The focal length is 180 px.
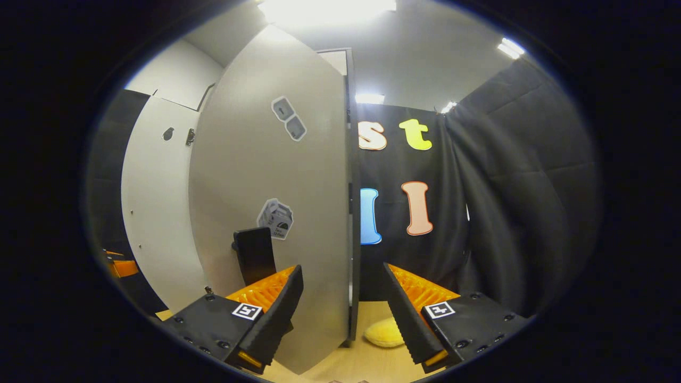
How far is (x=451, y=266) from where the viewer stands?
67.9 centimetres

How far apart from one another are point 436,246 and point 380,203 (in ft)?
1.259

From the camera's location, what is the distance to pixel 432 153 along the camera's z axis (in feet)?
2.729

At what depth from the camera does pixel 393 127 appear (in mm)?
898

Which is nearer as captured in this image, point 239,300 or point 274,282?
point 239,300

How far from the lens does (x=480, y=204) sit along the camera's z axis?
59.9 cm

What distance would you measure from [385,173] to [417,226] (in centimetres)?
33.6

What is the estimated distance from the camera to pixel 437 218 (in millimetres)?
744

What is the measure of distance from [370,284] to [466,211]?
0.649m

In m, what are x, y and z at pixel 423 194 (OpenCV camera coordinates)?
(0.412, -0.004, 0.778)

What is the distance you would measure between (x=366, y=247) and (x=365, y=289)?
26.5 centimetres

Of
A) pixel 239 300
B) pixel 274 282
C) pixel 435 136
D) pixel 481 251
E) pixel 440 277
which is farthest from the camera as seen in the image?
pixel 435 136

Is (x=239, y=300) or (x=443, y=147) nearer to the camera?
(x=239, y=300)

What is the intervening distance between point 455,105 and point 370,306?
1382 millimetres

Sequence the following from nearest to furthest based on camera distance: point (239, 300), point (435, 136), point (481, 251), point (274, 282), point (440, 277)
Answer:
1. point (239, 300)
2. point (274, 282)
3. point (481, 251)
4. point (440, 277)
5. point (435, 136)

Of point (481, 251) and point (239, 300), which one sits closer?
point (239, 300)

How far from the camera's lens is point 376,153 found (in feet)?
2.793

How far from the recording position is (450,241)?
705 mm

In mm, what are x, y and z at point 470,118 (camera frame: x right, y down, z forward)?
(685, -463, 617)

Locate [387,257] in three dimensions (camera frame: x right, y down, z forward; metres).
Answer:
(0.220, 0.331, 0.738)

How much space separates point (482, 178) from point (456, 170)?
0.187 meters

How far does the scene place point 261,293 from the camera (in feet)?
0.287

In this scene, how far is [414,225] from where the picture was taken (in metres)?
0.750
